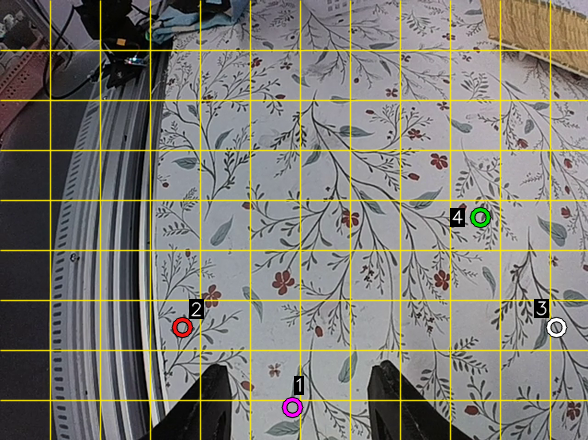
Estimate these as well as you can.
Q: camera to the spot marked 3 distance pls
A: 17.3 centimeters
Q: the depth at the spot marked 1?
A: 20.1 centimeters
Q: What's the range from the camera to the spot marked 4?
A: 22.4 centimeters
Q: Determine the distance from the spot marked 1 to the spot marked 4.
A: 20.8 centimeters
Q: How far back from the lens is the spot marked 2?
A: 24.5 centimeters
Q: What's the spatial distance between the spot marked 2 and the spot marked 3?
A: 30.8 centimeters
